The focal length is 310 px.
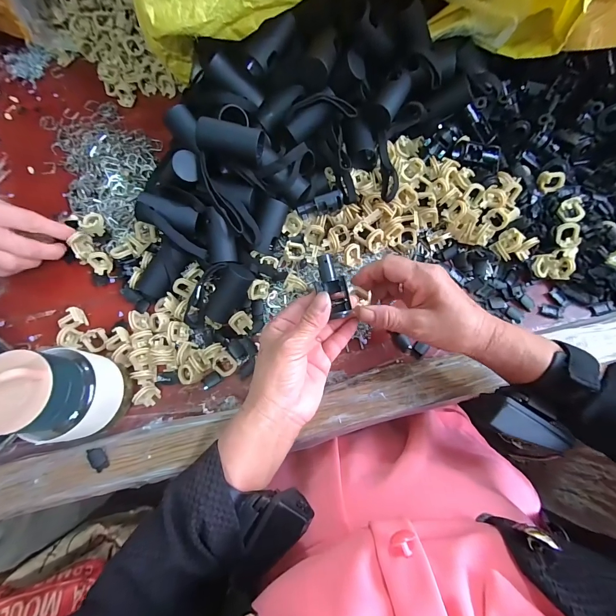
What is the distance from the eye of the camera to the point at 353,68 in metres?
0.340

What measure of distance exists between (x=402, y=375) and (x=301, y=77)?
33.7cm

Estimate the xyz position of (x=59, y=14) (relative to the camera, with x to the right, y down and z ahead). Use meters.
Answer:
(-0.350, -0.413, 0.438)

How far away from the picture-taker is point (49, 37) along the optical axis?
1.491 ft

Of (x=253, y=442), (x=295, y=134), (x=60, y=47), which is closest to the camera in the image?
(x=253, y=442)

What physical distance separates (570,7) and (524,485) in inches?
20.03

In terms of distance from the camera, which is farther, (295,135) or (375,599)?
(295,135)

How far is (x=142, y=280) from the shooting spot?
342 mm

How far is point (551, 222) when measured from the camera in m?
0.356

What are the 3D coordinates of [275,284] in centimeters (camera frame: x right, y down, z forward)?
(-3.8, -2.7, 36.6)

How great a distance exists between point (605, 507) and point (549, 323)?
0.217 metres

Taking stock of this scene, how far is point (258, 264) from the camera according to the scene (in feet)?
1.152

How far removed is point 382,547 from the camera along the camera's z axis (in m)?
0.170

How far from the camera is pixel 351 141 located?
14.11 inches

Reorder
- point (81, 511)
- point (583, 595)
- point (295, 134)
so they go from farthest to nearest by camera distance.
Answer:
point (81, 511) → point (295, 134) → point (583, 595)

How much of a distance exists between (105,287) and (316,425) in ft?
0.962

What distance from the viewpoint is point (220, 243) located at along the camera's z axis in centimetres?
33.5

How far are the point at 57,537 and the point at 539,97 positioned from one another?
1.151m

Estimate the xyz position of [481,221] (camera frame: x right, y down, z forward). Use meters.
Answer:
(0.202, -0.100, 0.362)

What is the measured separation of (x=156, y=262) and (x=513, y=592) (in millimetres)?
370

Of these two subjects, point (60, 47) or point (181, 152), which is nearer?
point (181, 152)

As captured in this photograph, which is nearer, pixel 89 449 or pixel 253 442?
pixel 253 442

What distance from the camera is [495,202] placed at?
0.359 m
